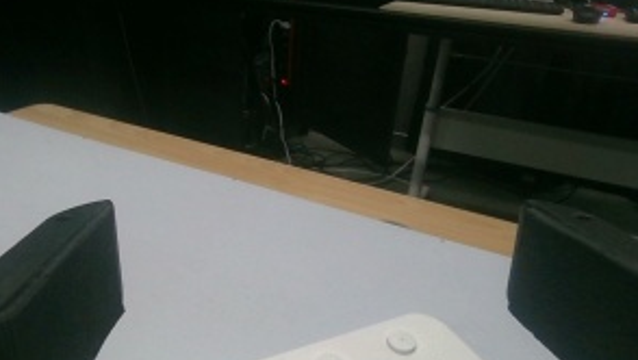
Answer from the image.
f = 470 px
> Where along the depth axis is the spot at (595,287), counting from the camera?
about 0.3 ft
> If I'm looking through this camera, how far away is the spot at (615,174)?
about 5.3 ft
> Which is nearer in depth, the spot at (597,111) or the spot at (335,109)?
the spot at (597,111)
